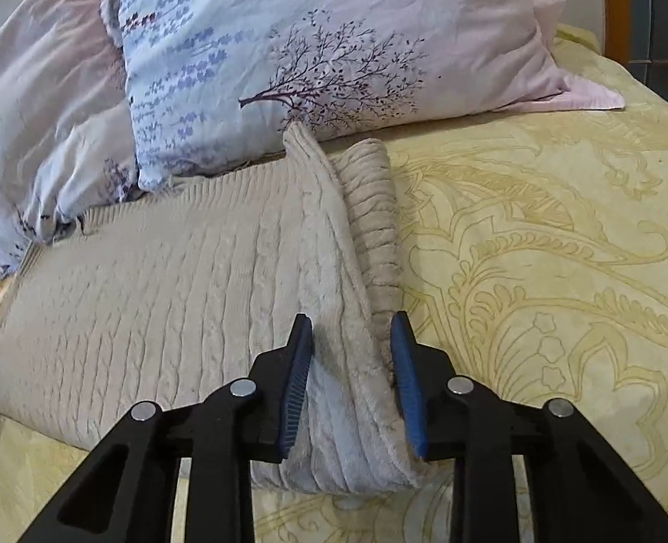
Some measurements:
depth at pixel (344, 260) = 0.148 meters
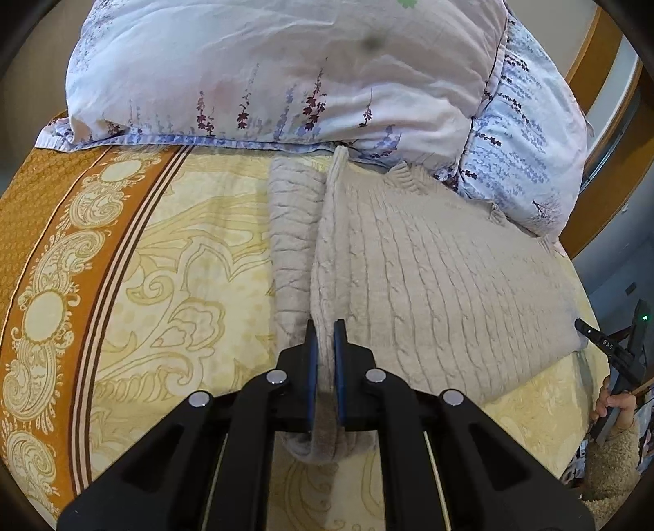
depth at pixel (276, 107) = 0.188 meters
